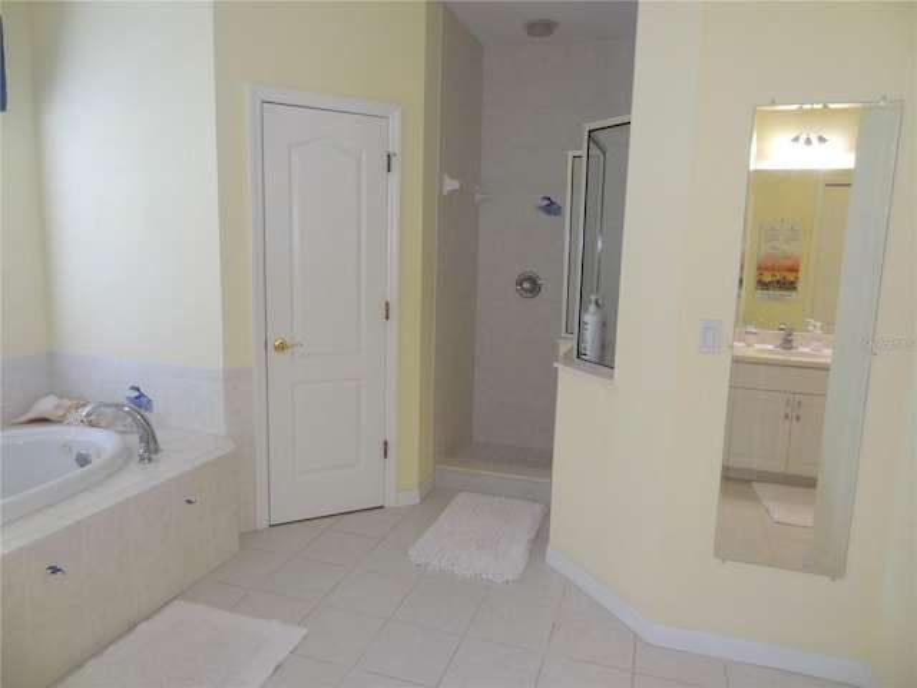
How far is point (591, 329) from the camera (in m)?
2.768
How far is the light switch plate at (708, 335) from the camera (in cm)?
211.7
